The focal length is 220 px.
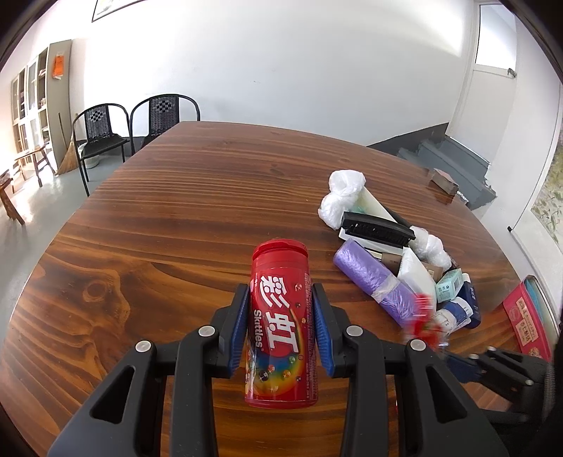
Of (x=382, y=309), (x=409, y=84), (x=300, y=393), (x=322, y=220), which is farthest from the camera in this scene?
(x=409, y=84)

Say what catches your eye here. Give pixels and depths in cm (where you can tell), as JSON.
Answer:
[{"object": "polished counter", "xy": [197, 211], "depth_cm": 27.1}, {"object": "floor", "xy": [32, 207]}, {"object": "red packet", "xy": [424, 318], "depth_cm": 16.3}, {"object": "white wall", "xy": [282, 70], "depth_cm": 136.5}]

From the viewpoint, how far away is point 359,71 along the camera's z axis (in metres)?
1.31

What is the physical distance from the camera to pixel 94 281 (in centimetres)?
16.5

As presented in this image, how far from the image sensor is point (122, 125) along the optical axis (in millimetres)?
1498

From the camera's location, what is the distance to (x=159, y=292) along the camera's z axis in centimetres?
17.8

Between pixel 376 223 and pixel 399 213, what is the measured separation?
0.16 meters

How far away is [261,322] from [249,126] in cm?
64.9

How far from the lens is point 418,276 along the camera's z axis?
205 millimetres

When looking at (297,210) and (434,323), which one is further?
(297,210)

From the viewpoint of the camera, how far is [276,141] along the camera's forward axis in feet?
1.73

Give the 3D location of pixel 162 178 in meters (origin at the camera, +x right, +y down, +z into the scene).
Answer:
(-0.193, -0.098, 0.320)

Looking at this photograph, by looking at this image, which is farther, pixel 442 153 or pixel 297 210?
pixel 442 153

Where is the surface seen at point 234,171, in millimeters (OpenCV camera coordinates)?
(-75, -114, 365)

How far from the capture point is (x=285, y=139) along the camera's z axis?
1.825ft

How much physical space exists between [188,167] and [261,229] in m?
0.20

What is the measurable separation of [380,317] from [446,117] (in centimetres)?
235.3

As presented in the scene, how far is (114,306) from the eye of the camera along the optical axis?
15.5cm
